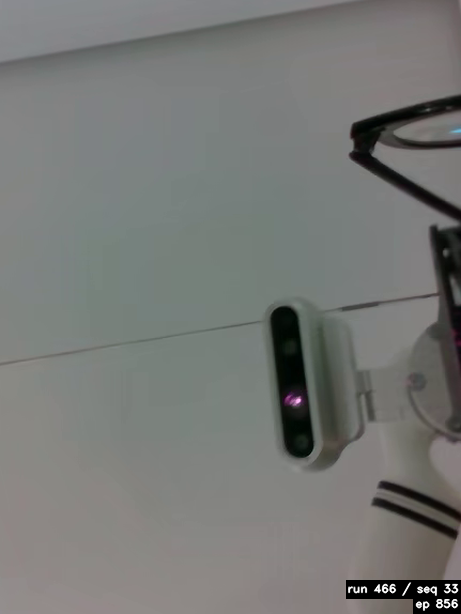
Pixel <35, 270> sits 75.4 cm from the camera.
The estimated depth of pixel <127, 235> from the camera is 76.4 cm.
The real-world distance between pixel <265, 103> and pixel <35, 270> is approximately 34.1 cm.
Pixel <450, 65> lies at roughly 79.5 cm from the camera.
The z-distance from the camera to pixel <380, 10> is 80.5 cm.
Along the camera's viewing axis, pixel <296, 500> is 72.7 cm out.
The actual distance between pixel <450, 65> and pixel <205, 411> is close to 51.1 cm.
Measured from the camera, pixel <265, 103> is 79.0 cm away.
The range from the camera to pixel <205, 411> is 73.8 cm.
